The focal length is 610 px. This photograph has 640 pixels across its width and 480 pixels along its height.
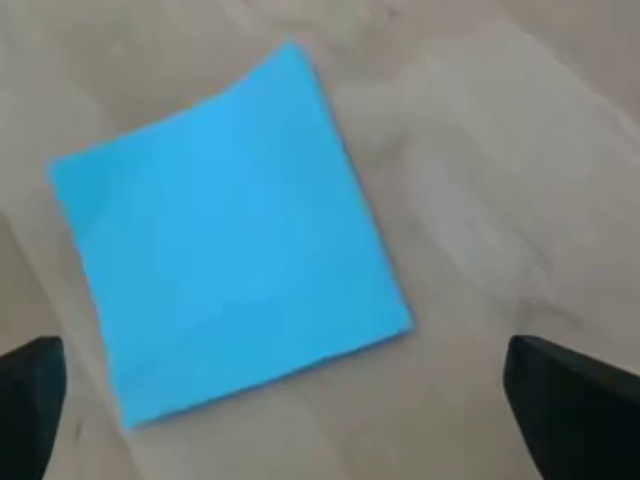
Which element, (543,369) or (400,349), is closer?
(543,369)

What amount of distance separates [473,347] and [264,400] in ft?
0.162

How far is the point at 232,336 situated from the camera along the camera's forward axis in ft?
0.476

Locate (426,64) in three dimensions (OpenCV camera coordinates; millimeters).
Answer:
(25, -42, 153)

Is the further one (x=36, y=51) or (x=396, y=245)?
(x=36, y=51)

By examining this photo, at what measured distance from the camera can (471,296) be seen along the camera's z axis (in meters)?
0.138

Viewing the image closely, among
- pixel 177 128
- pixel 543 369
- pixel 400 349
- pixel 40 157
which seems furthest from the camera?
pixel 40 157

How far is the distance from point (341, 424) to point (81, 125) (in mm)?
117

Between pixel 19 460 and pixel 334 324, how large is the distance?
2.93 inches

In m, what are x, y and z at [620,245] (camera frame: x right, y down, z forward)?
(0.060, 0.001, 0.133)

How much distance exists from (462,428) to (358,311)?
0.032 m

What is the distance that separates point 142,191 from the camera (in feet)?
0.522

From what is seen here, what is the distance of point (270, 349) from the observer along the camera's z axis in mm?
142

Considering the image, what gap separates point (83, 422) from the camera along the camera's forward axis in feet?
0.518

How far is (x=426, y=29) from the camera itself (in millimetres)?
155

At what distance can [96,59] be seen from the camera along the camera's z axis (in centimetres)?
18.3

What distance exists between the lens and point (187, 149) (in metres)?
0.158

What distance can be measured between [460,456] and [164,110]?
118 millimetres

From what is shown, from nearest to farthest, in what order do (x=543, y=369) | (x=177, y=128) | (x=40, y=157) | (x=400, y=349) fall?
(x=543, y=369) → (x=400, y=349) → (x=177, y=128) → (x=40, y=157)

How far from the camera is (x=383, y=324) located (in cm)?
13.6

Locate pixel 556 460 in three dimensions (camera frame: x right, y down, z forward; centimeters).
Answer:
(3.6, 3.4, 9.9)

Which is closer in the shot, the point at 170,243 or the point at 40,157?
the point at 170,243

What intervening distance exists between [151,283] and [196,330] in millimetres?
18
